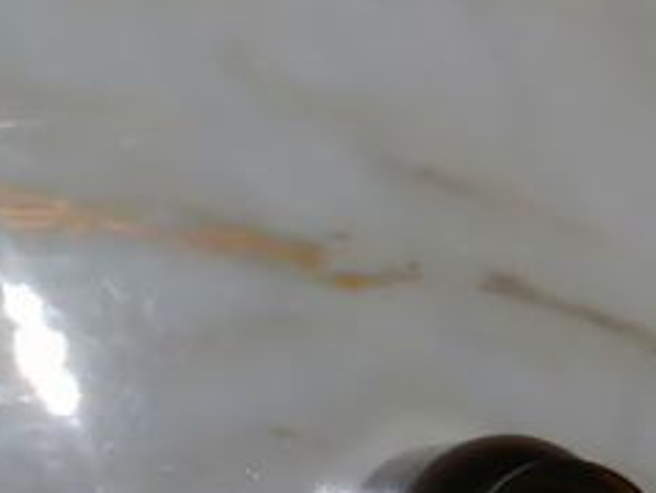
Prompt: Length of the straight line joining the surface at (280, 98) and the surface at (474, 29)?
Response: ~6.3 cm

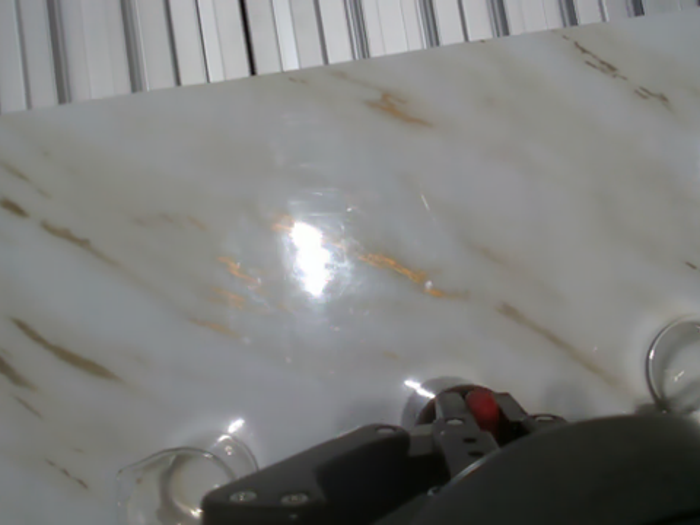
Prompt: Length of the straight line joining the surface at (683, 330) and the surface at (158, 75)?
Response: ~35.8 cm

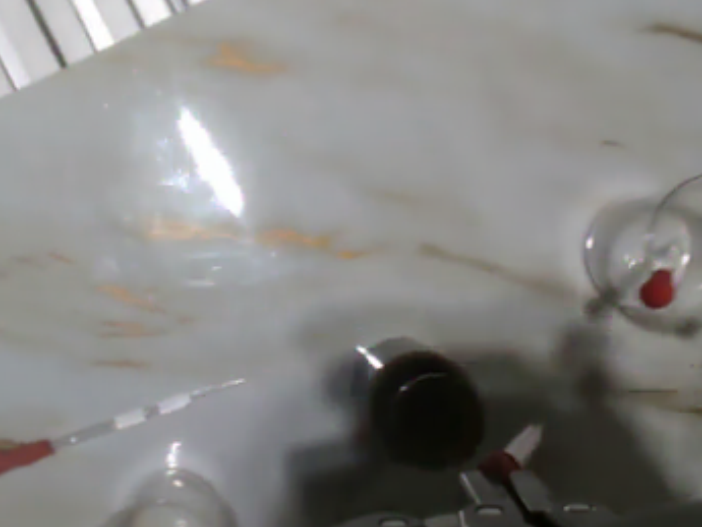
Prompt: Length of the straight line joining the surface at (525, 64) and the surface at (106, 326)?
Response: ~26.7 cm

